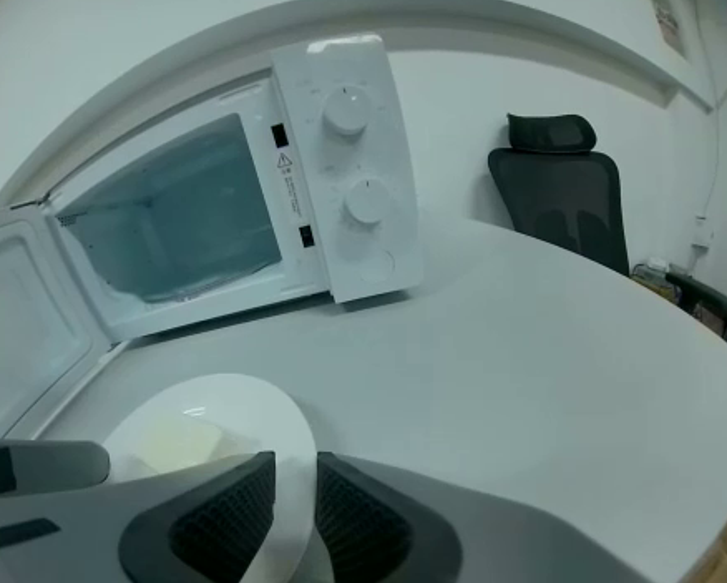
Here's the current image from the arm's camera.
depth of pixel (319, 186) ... 0.21 metres
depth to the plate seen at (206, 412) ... 0.12 metres
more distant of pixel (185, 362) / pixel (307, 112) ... pixel (185, 362)
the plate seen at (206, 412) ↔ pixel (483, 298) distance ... 0.27 metres
